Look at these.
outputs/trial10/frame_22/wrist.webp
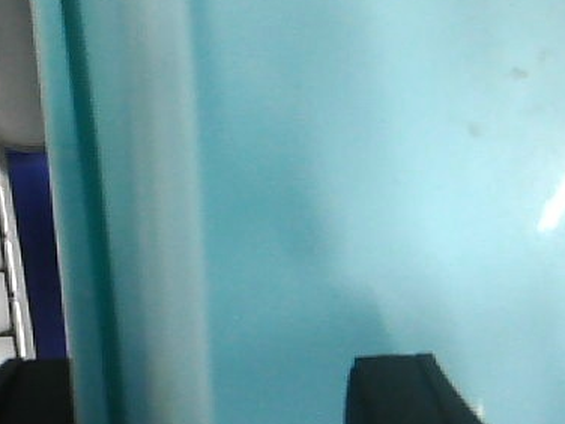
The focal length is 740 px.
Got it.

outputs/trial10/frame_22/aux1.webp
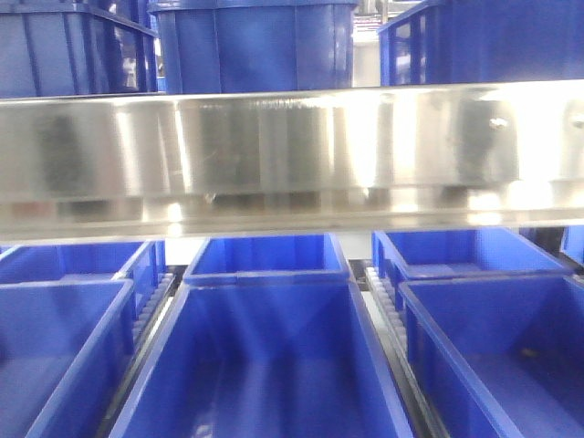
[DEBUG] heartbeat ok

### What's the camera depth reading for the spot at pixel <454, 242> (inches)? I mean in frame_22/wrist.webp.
Approx. 7.3 in

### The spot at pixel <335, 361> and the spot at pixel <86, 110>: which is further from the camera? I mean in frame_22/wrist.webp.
The spot at pixel <335, 361>

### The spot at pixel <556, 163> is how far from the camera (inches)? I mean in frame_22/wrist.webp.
Approx. 7.5 in

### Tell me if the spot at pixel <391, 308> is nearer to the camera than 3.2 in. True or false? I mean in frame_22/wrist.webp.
False

